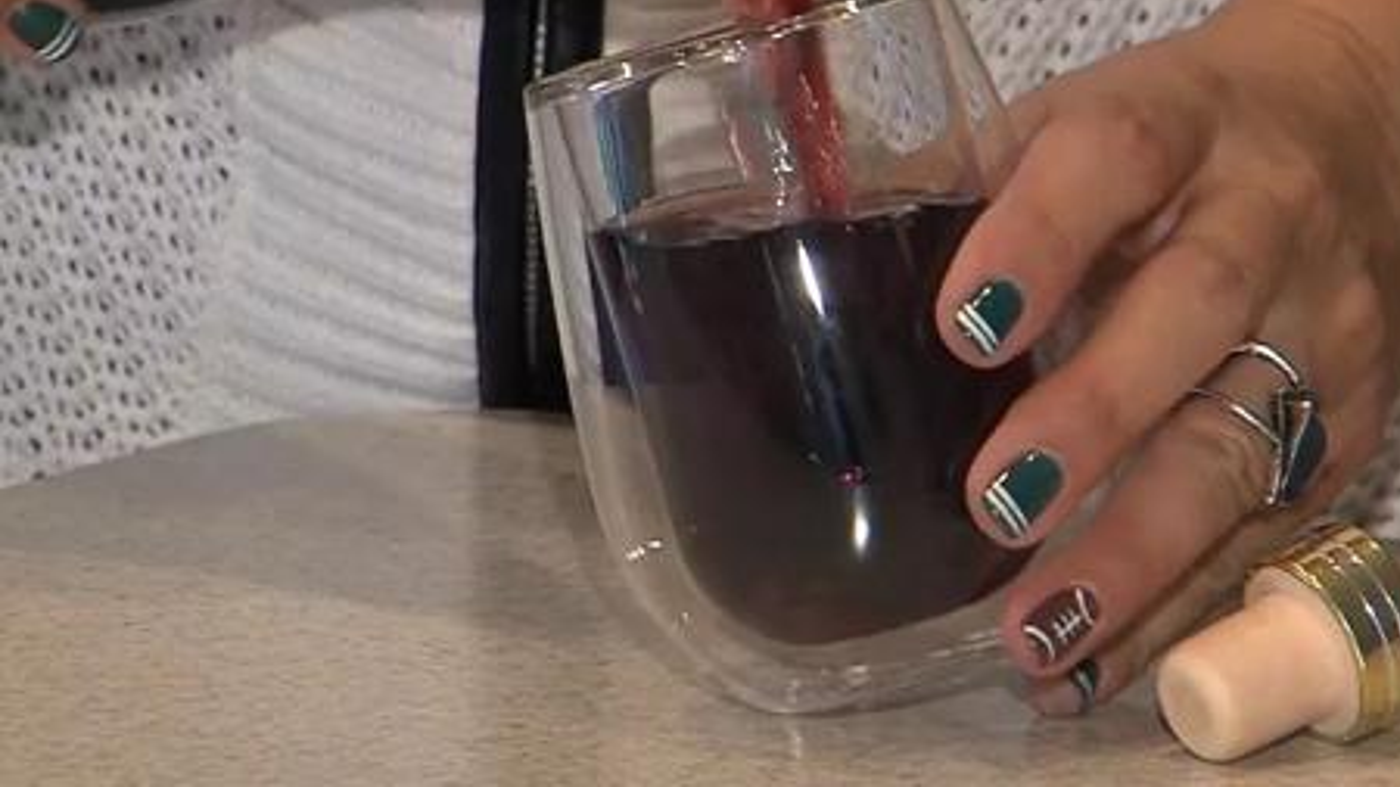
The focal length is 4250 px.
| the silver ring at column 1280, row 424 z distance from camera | 682 millimetres. |
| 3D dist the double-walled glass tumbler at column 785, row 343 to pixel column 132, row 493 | 209 millimetres. |
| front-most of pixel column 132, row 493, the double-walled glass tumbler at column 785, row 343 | The double-walled glass tumbler at column 785, row 343. |
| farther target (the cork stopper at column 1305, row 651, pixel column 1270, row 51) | Pixel column 1270, row 51. |
